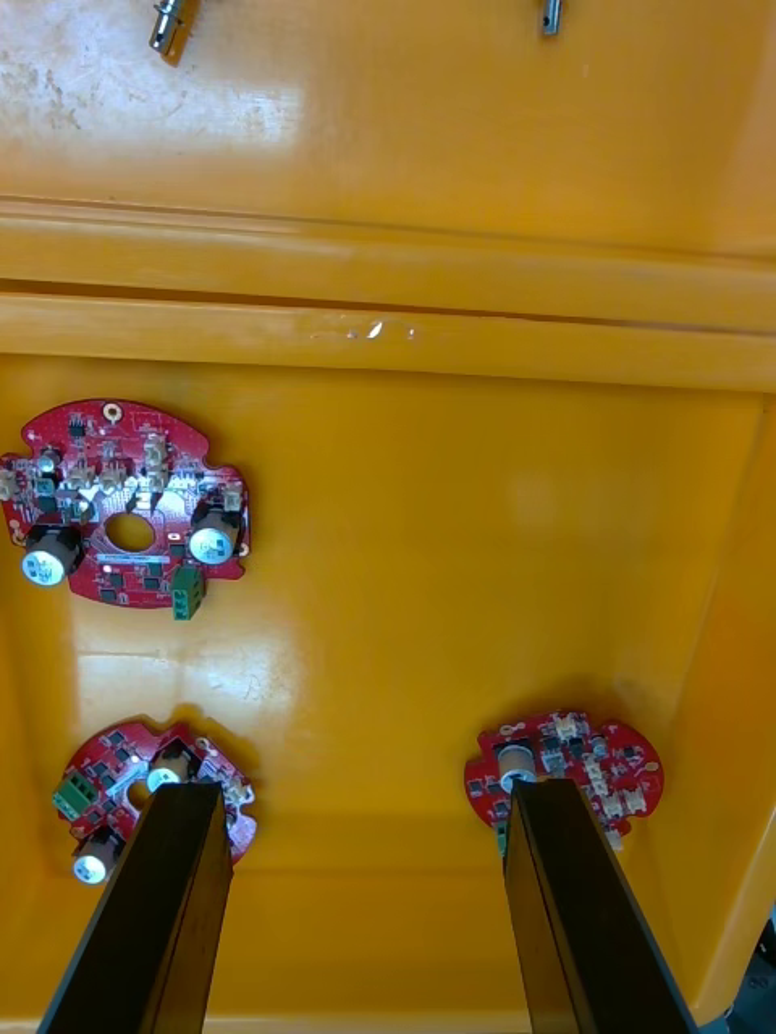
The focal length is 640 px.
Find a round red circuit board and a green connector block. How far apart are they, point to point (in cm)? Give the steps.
Round red circuit board: pixel (109, 766), depth ≈ 28.7 cm
Green connector block: pixel (186, 587), depth ≈ 24.1 cm
Gap in the image plane ≈ 10.1 cm
Depth gap = 28.7 - 24.1 = 4.6 cm
Distance = √(gap in the image plane² + depth gap²) = √(10.1² + 4.6²) = 11.1 cm
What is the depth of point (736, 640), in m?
0.256
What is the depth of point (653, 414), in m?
0.240
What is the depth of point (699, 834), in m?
0.274
